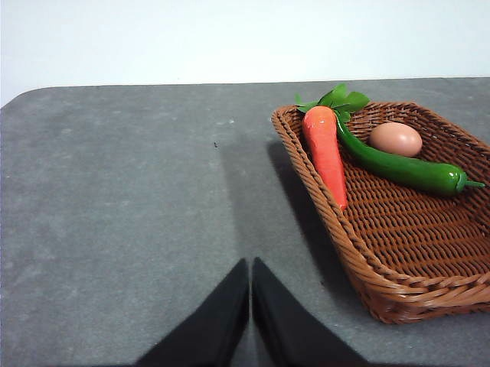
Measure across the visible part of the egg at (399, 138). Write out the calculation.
Physical size ≈ 5.7 cm
Edge pixels: (371, 132), (421, 144)
Size in pixels = sqrt((421 - 371)^2 + (144 - 132)^2) = 51 px
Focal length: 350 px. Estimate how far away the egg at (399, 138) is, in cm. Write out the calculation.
Depth = focal length * physical size / size in pixels = 350 * 5.7 / 51 = 39.1 cm
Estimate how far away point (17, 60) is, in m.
0.64
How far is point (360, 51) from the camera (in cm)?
72.8
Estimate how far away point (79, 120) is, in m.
0.54
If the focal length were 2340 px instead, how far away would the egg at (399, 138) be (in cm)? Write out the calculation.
Depth = focal length * physical size / size in pixels = 2340 * 5.7 / 51 = 261.5 cm
